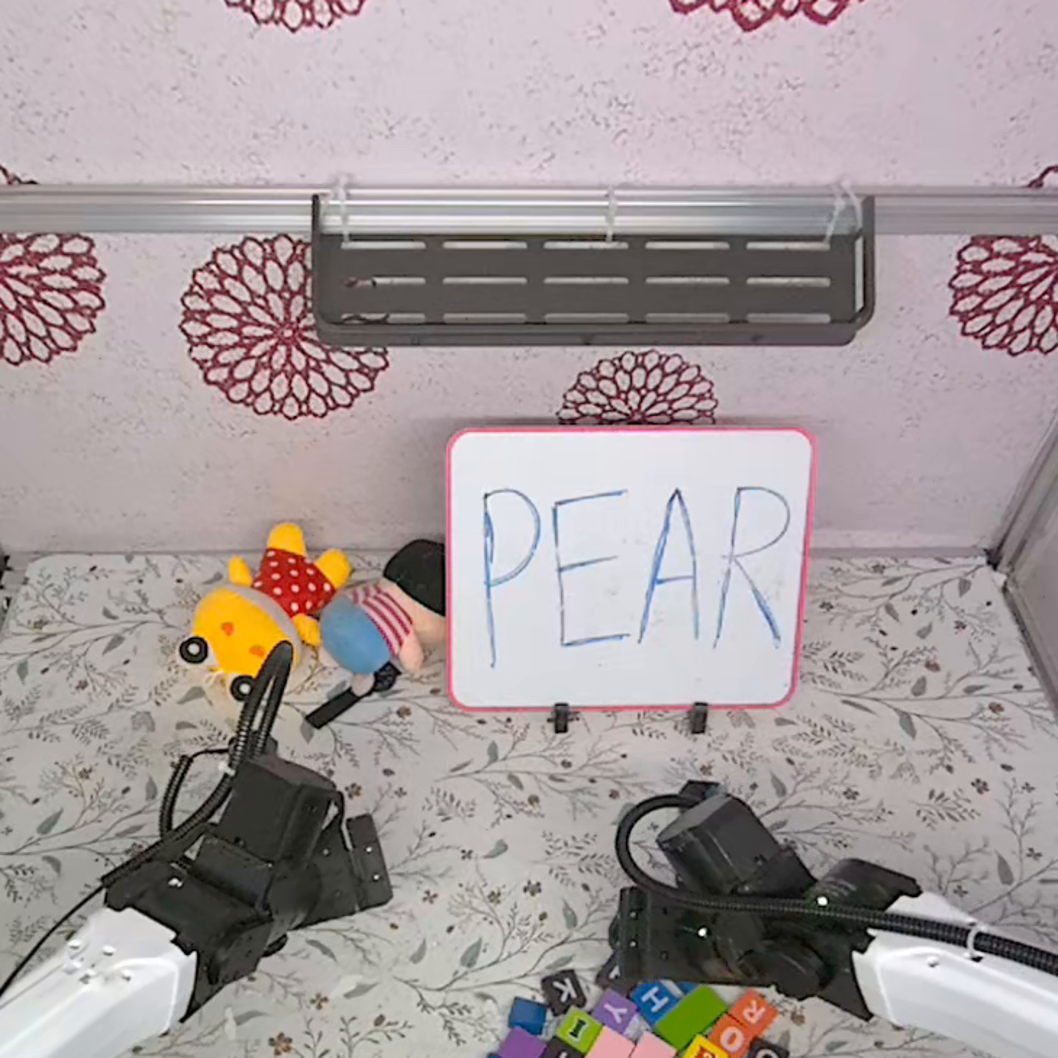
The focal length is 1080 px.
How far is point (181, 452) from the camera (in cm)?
117.0
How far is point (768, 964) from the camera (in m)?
0.636
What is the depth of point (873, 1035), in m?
0.891
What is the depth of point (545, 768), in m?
1.061
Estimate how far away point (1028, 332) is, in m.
1.069
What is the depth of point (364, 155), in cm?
92.6
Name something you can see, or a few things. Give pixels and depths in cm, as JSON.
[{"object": "pink striped plush doll", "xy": [397, 618], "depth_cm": 108.8}, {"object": "pink framed whiteboard", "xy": [587, 567], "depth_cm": 103.4}, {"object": "orange R block", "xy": [751, 1015], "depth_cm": 88.7}]
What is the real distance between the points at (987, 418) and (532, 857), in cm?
67.5
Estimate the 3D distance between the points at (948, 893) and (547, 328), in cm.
62.0
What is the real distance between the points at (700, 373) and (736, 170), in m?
0.215
